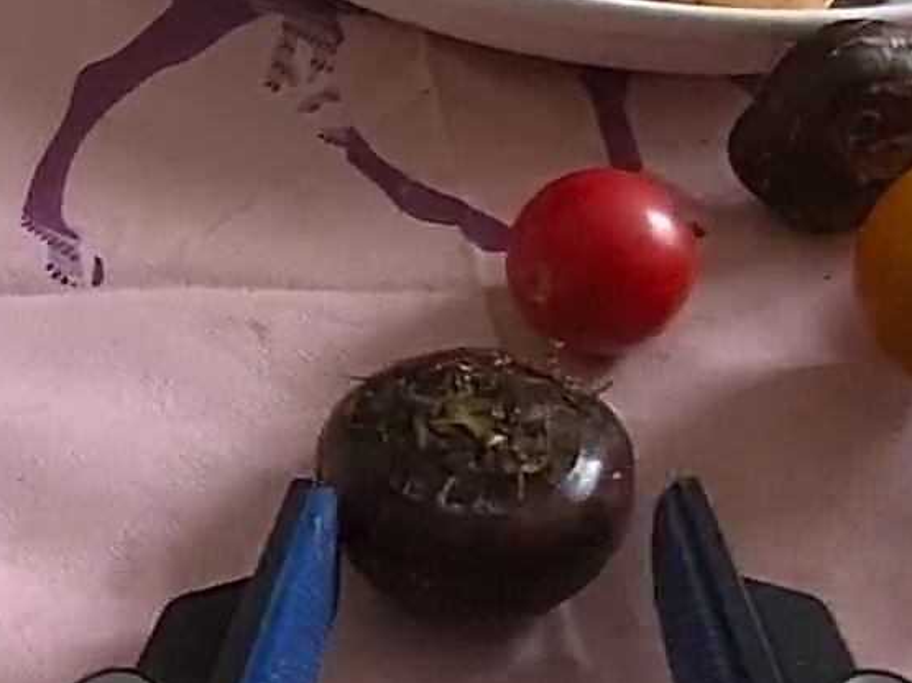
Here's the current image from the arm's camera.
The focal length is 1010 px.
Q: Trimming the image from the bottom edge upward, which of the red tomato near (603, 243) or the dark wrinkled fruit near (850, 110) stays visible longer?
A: the dark wrinkled fruit
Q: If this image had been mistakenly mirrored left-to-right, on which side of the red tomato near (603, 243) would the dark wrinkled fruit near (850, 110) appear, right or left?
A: left
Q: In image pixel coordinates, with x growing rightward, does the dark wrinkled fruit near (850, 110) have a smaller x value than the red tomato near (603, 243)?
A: no
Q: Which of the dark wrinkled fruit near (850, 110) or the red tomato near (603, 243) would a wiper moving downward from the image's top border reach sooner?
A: the dark wrinkled fruit
